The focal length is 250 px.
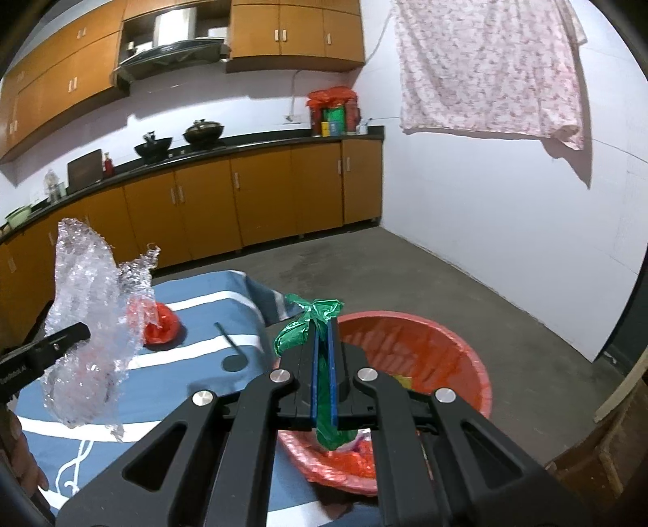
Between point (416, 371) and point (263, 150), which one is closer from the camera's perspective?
point (416, 371)

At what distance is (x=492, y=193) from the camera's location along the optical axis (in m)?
1.074

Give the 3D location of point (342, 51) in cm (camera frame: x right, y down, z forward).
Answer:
(15.4, -175.8, 152.0)

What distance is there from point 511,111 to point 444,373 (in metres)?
1.234

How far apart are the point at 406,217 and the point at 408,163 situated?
414mm

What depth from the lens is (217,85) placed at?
1.585m

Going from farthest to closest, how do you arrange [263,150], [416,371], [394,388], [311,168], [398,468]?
[311,168], [263,150], [416,371], [394,388], [398,468]

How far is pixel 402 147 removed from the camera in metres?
1.625

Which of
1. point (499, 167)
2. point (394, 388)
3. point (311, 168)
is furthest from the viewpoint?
point (311, 168)

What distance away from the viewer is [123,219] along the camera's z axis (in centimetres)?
126.2

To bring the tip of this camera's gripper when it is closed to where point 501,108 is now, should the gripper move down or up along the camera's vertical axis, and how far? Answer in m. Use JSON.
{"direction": "up", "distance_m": 0.805}

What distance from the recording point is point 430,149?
1.396 metres

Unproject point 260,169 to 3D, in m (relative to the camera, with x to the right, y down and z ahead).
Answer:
(-0.425, -0.628, 1.551)

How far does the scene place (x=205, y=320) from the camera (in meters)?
0.386

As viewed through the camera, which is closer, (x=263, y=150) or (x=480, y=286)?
(x=480, y=286)

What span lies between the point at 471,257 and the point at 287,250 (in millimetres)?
1265

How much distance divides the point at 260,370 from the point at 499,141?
4.543 feet

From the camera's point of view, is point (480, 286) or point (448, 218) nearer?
point (480, 286)

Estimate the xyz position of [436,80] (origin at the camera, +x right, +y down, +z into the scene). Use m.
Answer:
(0.690, -1.120, 1.115)

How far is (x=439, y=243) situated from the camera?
1561 millimetres

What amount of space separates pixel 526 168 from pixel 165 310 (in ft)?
4.653

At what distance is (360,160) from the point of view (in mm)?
1805

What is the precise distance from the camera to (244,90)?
1.702 meters

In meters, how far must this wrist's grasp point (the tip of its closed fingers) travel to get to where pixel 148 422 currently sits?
0.281

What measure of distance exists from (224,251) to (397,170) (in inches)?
55.51

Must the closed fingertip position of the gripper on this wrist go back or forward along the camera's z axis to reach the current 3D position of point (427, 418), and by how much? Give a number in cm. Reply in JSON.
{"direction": "back", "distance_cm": 7.2}

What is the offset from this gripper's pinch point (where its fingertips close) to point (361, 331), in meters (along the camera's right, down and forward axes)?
(0.060, 0.075, 0.270)
